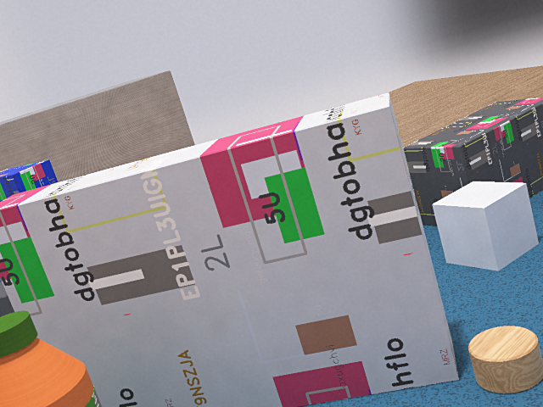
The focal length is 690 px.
the box @ column 238, row 269 z-depth: 0.44 metres
the cylinder @ column 506, row 359 distance to camera: 0.41 metres
the spot at column 483, row 334 or the block @ column 486, row 224 farther away: the block @ column 486, row 224
range to the spot at column 134, row 290: 0.46 metres
estimated depth of the spot at column 374, row 204: 0.42 metres
measured depth of the spot at column 535, row 368: 0.41 metres
the spot at column 99, row 281 depth: 0.46 metres
